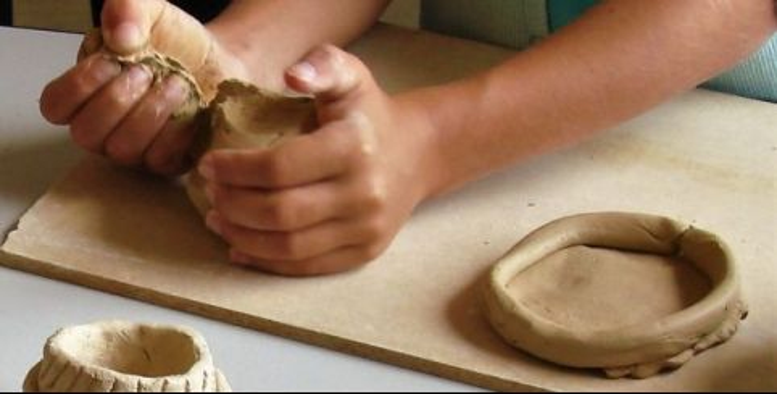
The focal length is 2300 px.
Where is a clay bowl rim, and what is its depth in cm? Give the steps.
Position in the image: (610, 338)
Opposite edges: (487, 302), (735, 283)
Apparent size = sqrt((735 - 487)**2 + (302 - 283)**2) = 249 px
True size ~ 11.6 cm
Depth = focal length * true size / apparent size = 2300 * 11.6 / 249 = 107.1 cm
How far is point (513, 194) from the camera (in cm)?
121.4
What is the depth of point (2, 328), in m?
1.087
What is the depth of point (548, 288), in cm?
111.3
